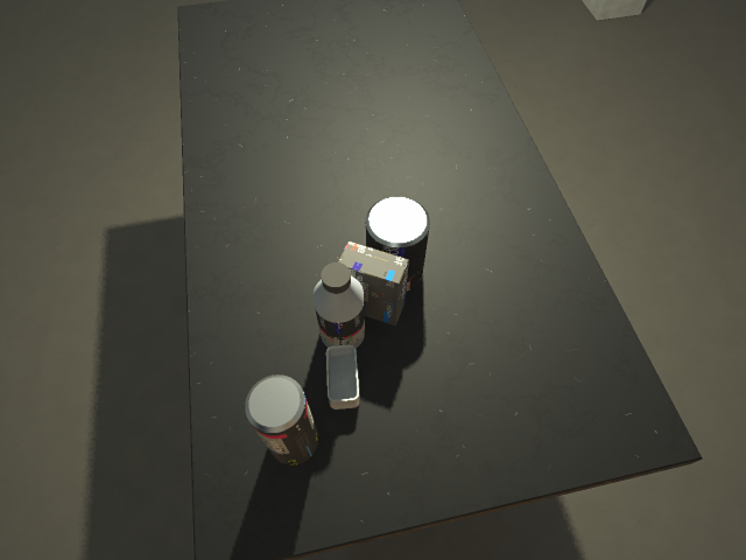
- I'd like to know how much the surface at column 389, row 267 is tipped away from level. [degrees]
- Approx. 0 deg.
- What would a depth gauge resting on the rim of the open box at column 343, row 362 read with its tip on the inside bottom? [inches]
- Approx. 1.0 in.
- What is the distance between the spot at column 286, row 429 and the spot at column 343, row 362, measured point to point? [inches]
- Approx. 7.0 in.
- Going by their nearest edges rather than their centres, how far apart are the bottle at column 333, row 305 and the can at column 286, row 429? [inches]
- Approx. 3.4 in.
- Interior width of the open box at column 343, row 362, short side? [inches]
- Approx. 1.2 in.
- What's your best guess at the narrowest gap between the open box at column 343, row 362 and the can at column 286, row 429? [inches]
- Approx. 1.1 in.
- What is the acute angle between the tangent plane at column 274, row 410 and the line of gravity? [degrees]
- Approx. 90 deg.
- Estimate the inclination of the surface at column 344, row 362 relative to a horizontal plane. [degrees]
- Approx. 2 deg.
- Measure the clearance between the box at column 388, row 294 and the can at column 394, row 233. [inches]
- Approx. 0.2 in.
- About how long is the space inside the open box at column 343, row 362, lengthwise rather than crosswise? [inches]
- Approx. 2.5 in.
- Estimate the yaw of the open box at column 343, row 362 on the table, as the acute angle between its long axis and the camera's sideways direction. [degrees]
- Approx. 85 deg.
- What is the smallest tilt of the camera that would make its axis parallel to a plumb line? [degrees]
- Approx. 32 deg.
